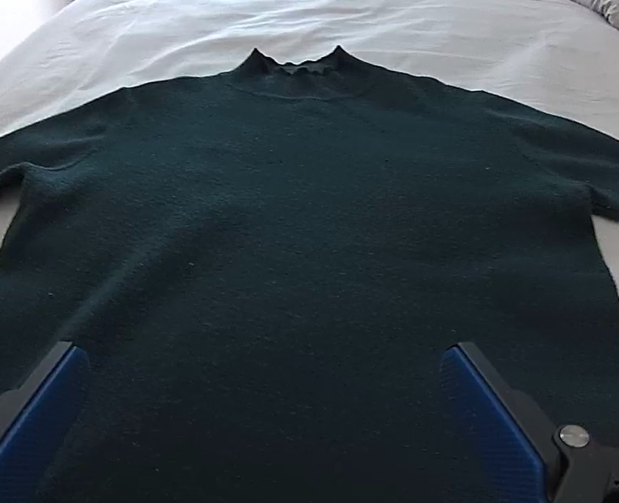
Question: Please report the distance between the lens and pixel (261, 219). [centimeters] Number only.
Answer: 29.8

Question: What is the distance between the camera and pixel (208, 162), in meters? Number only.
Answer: 0.344

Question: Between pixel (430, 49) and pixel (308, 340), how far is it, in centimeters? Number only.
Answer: 44.3

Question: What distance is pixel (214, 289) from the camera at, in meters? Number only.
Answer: 0.260

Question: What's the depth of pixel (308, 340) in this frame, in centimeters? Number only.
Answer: 23.6

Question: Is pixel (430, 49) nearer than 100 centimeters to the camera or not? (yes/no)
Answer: yes

